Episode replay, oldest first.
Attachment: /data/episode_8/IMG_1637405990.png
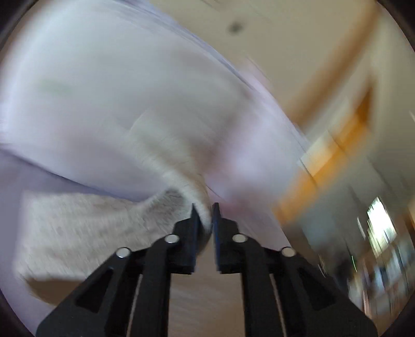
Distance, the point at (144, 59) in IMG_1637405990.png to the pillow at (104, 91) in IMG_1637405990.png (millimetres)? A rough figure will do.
70
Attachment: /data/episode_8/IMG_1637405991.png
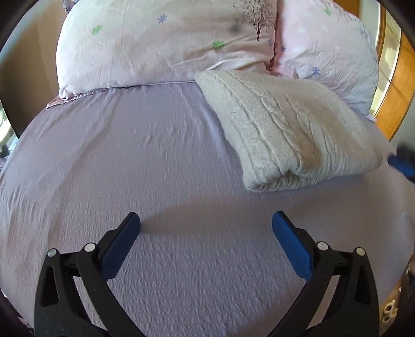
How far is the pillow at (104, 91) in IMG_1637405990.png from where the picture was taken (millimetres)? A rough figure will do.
156
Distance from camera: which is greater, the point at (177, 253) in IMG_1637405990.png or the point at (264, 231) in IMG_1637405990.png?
point at (264, 231) in IMG_1637405990.png
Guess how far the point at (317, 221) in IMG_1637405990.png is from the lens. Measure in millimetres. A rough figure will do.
1400
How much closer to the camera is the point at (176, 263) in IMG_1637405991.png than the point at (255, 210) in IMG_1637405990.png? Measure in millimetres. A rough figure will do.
436
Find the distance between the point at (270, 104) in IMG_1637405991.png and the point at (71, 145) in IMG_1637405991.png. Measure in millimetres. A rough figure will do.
238
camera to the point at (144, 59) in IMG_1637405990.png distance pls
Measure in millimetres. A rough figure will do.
168
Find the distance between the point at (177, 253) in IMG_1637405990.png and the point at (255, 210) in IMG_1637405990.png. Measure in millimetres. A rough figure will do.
502
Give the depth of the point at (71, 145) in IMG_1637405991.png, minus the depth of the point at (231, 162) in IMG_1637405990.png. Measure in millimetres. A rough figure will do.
-240
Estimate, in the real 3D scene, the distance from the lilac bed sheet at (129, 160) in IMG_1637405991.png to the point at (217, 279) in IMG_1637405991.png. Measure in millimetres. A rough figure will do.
127
